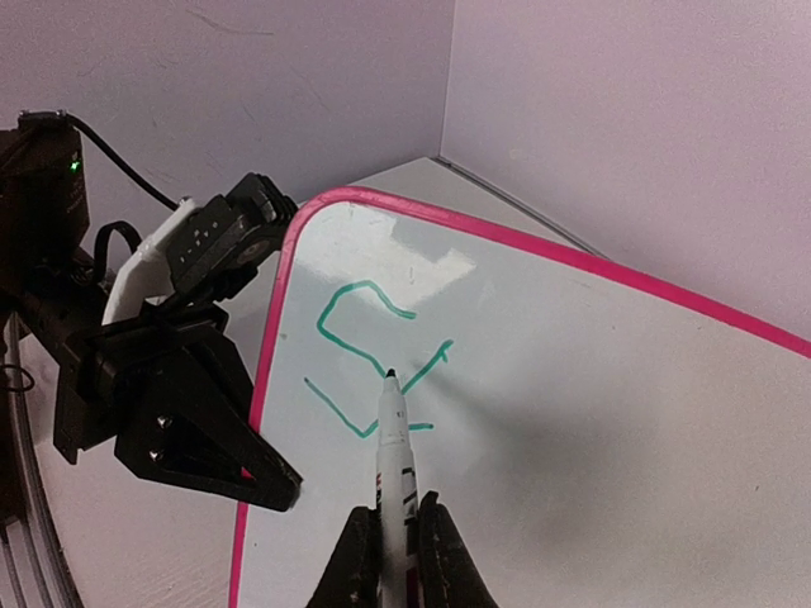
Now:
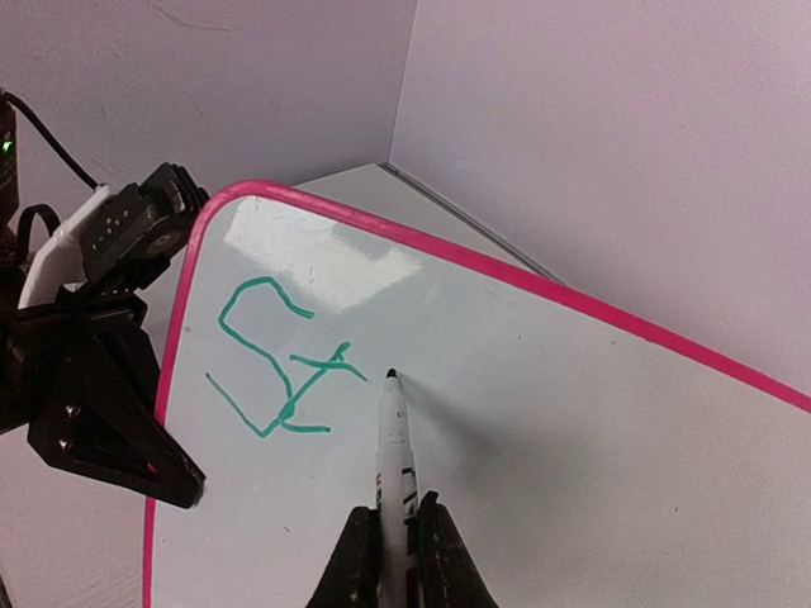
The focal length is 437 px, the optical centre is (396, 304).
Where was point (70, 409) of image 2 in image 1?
[162, 421]
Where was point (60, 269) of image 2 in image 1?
[144, 283]
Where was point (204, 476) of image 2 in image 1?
[301, 479]
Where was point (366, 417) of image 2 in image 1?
[469, 412]
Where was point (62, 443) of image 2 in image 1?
[153, 455]
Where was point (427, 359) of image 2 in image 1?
[529, 353]
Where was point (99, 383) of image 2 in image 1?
[191, 392]
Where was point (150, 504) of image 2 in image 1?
[242, 509]
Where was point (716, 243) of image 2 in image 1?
[772, 222]
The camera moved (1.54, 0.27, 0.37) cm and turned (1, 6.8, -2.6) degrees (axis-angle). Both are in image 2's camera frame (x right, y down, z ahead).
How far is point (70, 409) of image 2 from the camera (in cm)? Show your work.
In image 1: (162, 421)
Lens distortion: too large to triangulate
Depth by eye ≈ 13.6 cm
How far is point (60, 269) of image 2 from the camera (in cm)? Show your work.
In image 1: (144, 283)
Lens distortion: too large to triangulate
Depth by eye ≈ 13.9 cm
